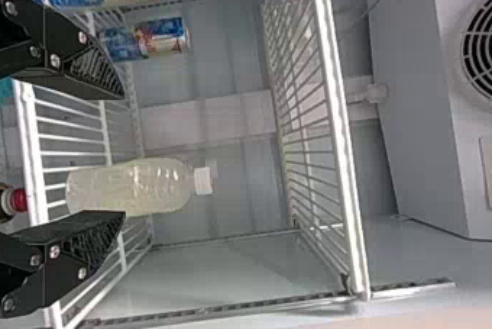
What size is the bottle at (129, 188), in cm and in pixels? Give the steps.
Physical size ≈ 15.2 cm
Opposite edges: (67, 196), (210, 179)
Size in pixels = sqrt((210 - 67)^2 + (196 - 179)^2) = 144 px
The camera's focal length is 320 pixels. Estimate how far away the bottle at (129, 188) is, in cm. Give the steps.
Distance from the camera = focal length * physical size / size in pixels = 320 * 15.2 / 144 = 33.8 cm
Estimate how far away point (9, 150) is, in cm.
63.5
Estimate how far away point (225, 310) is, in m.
0.314
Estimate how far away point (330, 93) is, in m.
0.275
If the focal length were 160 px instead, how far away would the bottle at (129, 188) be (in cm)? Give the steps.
Distance from the camera = focal length * physical size / size in pixels = 160 * 15.2 / 144 = 16.9 cm
